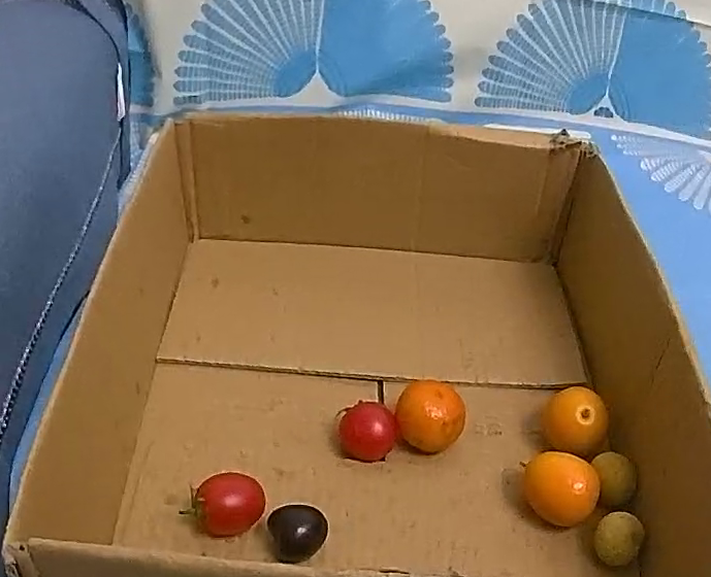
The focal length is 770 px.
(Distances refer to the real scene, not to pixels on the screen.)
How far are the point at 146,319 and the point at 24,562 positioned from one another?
212 mm

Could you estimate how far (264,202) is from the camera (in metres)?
0.54

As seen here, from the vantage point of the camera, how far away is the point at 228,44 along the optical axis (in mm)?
714

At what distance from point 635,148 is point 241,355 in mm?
504

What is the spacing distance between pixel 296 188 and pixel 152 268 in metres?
0.13

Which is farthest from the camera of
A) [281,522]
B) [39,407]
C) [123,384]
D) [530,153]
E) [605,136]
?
[605,136]

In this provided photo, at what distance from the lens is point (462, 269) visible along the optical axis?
0.55m

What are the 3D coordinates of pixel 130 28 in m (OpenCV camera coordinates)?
(-0.206, -0.263, 0.702)

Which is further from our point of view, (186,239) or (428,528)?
(186,239)

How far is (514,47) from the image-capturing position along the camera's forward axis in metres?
0.73

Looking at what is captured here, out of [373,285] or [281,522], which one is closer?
[281,522]

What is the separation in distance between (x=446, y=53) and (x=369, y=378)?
0.41 meters

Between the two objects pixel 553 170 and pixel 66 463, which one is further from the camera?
pixel 553 170

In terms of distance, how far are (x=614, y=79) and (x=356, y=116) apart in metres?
0.39

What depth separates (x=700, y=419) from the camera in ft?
1.03

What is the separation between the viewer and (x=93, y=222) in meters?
0.58

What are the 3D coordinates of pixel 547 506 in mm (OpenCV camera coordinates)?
(98, 104, 365)

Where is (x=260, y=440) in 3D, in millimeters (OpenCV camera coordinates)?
(-52, 83, 411)

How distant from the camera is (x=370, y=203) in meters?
0.54

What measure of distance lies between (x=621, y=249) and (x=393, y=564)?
0.23 meters

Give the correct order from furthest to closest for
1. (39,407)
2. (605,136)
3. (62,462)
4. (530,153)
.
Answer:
(605,136) → (530,153) → (39,407) → (62,462)

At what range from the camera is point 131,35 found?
0.70 meters

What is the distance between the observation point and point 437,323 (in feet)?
1.63
